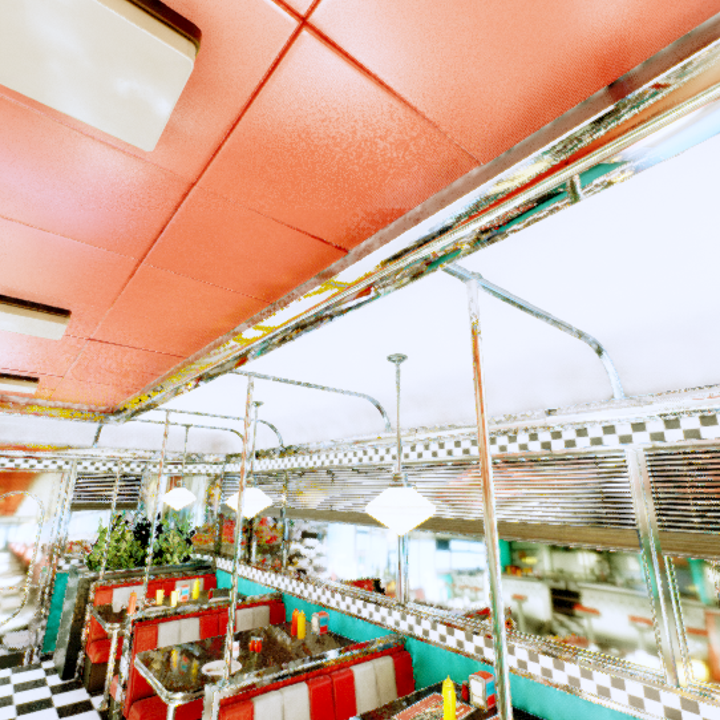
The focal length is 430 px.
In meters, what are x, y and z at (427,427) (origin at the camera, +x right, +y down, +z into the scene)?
(0.58, 0.58, 3.67)

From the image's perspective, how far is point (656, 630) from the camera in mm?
2325

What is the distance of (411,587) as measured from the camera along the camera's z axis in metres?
3.65

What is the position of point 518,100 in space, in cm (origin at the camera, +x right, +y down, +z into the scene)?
(41, -67, 111)

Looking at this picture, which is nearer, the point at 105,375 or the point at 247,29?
the point at 247,29

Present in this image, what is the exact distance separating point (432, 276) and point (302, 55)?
98cm

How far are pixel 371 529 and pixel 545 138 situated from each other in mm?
3763

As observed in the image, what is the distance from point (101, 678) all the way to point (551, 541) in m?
5.45

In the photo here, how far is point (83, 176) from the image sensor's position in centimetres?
139

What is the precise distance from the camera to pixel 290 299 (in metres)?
2.17

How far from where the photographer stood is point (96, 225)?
1.65 m

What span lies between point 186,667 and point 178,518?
3.94m

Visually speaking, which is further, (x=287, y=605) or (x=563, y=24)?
(x=287, y=605)

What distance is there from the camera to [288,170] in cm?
135

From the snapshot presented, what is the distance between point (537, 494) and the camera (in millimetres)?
2983

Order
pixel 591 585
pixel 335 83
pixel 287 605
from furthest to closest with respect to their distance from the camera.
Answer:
pixel 287 605
pixel 591 585
pixel 335 83

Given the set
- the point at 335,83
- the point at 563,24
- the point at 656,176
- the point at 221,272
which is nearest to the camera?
the point at 563,24

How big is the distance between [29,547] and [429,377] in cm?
630

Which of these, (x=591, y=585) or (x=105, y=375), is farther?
(x=105, y=375)

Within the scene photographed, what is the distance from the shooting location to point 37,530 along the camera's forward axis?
5972 millimetres

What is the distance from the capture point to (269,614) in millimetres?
4767

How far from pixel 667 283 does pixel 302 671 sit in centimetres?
319

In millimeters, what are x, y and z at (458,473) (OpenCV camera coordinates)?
(799, 920, 3432)
